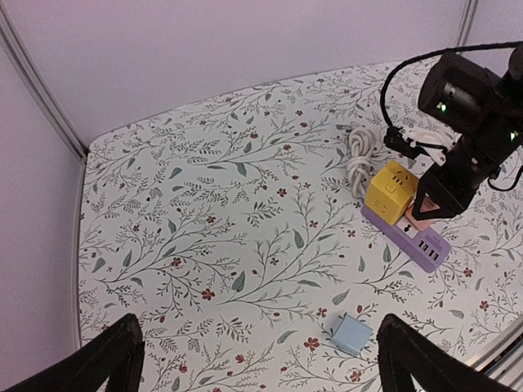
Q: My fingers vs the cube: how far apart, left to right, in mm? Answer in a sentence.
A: Lining my fingers up with the cube takes a sideways move of 178 millimetres right.
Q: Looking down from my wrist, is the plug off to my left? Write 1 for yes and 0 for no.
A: 0
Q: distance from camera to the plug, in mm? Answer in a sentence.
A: From the viewpoint of this photo, the plug is 361 millimetres away.
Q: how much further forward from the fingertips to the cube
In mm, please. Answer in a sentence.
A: Moving straight along its axis, the tool tip reaches the level of the cube after 258 millimetres.
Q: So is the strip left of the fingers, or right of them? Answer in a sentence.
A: Horizontally, the strip is offset from the gripper to the right.
